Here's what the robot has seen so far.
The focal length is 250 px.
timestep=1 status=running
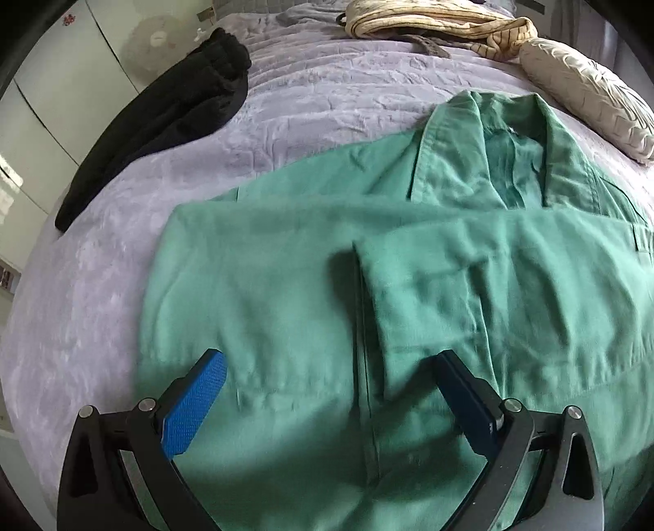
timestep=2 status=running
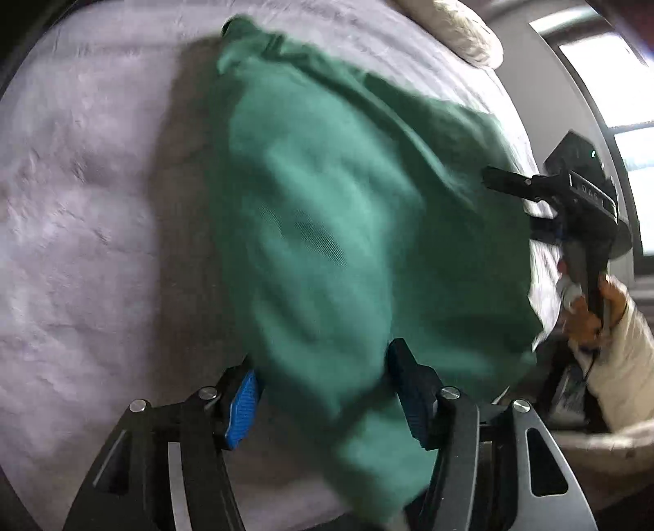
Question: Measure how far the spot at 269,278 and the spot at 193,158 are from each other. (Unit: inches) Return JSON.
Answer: {"result_in": 4.1}

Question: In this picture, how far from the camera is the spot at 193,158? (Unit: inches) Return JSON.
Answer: {"result_in": 5.1}

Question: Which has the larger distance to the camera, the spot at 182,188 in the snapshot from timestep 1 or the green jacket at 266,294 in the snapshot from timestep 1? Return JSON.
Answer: {"result": "spot at 182,188 in the snapshot from timestep 1"}

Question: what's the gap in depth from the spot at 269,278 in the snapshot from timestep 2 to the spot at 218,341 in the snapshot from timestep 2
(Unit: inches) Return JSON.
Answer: {"result_in": 1.6}

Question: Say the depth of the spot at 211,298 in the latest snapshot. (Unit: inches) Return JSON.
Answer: {"result_in": 5.3}

